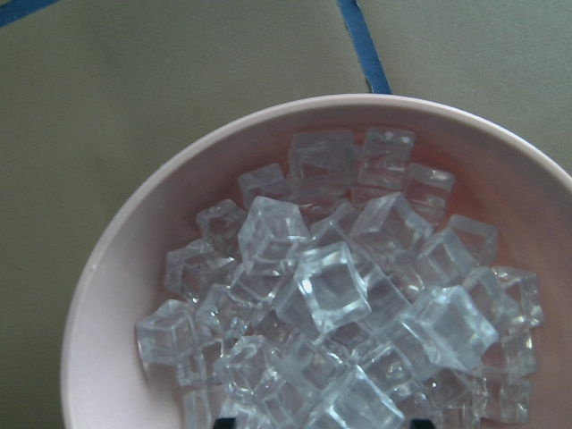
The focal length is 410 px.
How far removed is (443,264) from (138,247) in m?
0.12

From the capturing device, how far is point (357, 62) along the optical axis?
8.78 inches

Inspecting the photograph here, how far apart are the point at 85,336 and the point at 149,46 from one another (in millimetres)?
155

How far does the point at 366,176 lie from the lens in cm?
16.5

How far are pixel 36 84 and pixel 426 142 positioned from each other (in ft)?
0.68

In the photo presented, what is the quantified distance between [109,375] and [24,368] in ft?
0.41

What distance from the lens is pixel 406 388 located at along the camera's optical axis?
6.98 inches

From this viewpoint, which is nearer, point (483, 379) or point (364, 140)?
point (364, 140)

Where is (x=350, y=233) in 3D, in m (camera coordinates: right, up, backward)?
(0.027, -0.009, -0.173)

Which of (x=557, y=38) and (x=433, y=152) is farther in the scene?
(x=557, y=38)

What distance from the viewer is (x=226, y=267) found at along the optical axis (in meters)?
0.18

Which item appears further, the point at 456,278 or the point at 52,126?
the point at 52,126

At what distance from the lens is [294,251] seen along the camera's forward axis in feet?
0.54

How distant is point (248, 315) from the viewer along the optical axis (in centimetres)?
18.3

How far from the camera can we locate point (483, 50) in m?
0.22

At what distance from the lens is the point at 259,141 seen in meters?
0.15

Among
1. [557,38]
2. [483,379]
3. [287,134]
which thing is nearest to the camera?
[287,134]

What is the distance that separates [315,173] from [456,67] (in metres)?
0.12

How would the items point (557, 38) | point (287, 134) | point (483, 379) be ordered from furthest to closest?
point (557, 38) → point (483, 379) → point (287, 134)

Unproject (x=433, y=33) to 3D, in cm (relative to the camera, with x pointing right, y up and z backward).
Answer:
(7.8, 9.6, -22.1)

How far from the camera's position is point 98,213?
0.769ft

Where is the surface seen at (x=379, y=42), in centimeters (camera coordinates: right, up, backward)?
(4.9, 9.2, -22.2)

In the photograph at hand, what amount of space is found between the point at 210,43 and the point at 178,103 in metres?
0.04
